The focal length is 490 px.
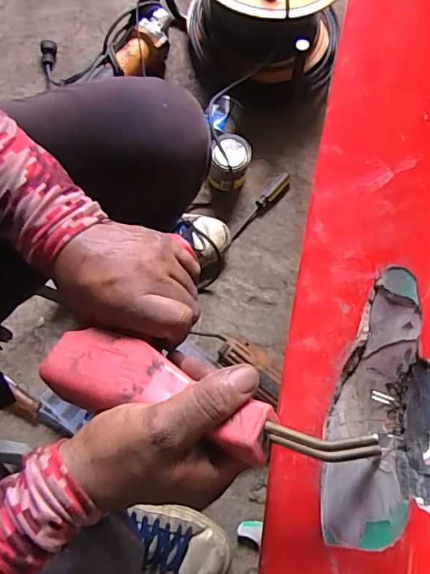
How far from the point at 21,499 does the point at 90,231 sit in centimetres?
18.6

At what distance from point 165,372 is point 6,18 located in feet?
3.428

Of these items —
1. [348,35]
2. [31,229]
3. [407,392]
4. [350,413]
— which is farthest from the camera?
[348,35]

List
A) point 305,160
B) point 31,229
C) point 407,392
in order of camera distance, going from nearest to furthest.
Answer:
point 407,392, point 31,229, point 305,160

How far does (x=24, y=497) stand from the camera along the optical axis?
26.7 centimetres

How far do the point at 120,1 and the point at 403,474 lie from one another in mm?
1124

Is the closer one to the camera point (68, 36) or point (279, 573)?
point (279, 573)

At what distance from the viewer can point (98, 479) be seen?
267 millimetres

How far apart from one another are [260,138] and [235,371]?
0.753m

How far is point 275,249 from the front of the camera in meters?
0.896

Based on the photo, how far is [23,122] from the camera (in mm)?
394

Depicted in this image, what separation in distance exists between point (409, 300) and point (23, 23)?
1.073 m

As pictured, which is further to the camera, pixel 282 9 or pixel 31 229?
pixel 282 9

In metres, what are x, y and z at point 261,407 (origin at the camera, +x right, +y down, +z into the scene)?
(0.026, 0.067, 0.277)

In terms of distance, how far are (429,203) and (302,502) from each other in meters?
0.190

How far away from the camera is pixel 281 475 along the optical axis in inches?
12.32

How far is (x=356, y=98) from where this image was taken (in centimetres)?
36.7

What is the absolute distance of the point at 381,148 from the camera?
1.063ft

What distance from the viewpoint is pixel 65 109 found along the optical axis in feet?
1.302

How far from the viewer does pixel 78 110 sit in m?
0.396

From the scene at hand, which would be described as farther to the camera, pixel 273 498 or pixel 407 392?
pixel 273 498

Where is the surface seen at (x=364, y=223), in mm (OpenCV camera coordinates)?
(95, -41, 316)

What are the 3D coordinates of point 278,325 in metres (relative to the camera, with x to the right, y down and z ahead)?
(0.111, 0.067, 0.858)
